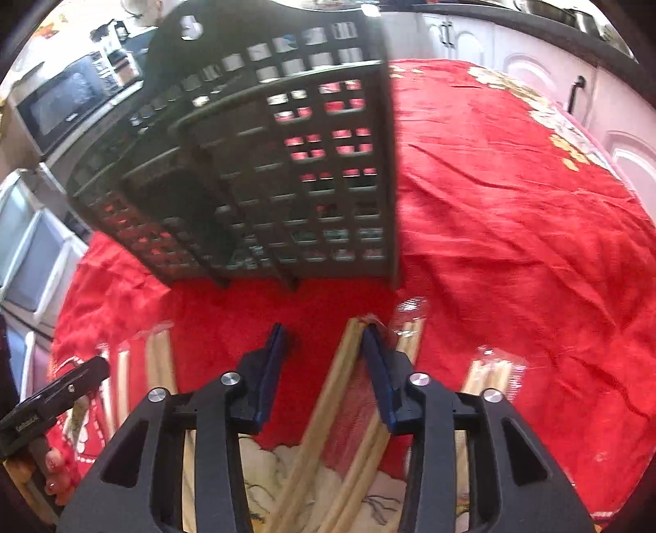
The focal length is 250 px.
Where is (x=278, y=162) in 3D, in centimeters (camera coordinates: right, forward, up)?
(-1.6, 7.7, 3.6)

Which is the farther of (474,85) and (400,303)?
(474,85)

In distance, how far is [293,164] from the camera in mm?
79

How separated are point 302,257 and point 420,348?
0.07m

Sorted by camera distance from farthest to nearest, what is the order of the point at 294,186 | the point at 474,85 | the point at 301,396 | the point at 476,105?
the point at 474,85
the point at 476,105
the point at 301,396
the point at 294,186

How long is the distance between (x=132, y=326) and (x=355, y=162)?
206 mm

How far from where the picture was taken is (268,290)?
14.9 cm

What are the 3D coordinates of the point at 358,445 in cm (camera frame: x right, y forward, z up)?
(1.4, 9.4, -8.1)

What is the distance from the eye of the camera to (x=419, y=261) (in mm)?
132

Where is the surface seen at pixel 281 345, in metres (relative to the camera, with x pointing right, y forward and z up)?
(-0.020, 0.108, -0.034)

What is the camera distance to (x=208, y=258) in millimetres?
140

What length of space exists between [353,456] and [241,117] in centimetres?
13.9

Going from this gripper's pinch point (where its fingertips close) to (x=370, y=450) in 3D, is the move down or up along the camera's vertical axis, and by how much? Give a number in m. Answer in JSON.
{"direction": "down", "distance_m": 0.047}

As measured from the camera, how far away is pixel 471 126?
0.19 metres

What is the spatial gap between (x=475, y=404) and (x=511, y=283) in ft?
0.25

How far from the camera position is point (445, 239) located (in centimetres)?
13.1

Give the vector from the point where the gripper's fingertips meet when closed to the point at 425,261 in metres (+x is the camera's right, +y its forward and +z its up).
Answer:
(0.053, 0.001, 0.041)

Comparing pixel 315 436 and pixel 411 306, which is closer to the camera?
pixel 315 436

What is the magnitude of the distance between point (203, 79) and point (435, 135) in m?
0.19

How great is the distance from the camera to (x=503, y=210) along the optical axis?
0.12 metres

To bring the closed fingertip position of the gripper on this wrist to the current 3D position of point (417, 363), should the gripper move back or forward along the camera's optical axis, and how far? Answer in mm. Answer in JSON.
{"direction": "back", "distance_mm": 21}

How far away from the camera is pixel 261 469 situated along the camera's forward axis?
9.4 cm

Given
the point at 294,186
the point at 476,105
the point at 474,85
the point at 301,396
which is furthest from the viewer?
the point at 474,85

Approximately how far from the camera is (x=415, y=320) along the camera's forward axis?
11.9 centimetres

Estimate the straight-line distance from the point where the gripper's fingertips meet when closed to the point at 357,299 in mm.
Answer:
26

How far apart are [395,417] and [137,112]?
0.22 metres

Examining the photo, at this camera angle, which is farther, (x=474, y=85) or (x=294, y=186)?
(x=474, y=85)
